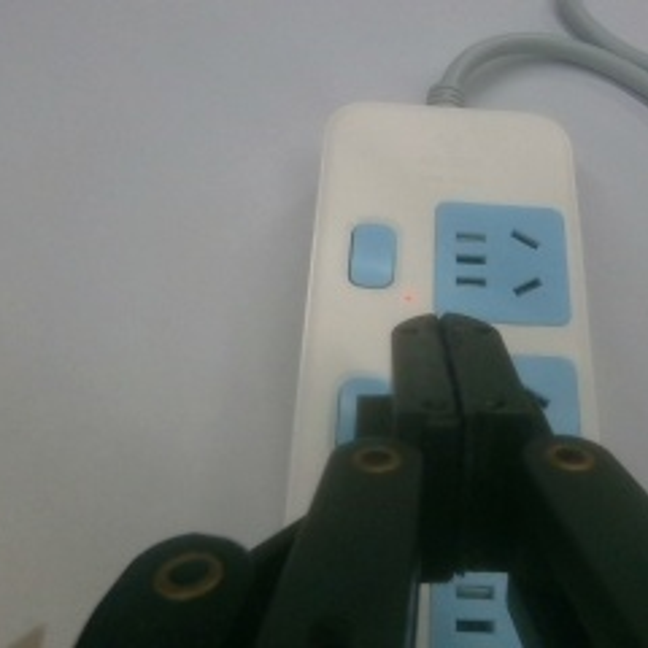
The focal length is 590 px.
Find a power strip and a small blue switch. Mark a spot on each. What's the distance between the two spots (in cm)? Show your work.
Power strip: pixel (446, 236), depth ≈ 15.4 cm
Small blue switch: pixel (373, 236), depth ≈ 15.3 cm
Offset in the image plane ≈ 1.9 cm
Depth offset = 15.4 - 15.3 = 0.1 cm
Straight-line distance = √(offset in the image plane² + depth offset²) = √(1.9² + 0.1²) = 1.9 cm
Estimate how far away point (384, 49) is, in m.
0.216
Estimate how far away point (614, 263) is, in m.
0.189
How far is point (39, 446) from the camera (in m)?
0.157
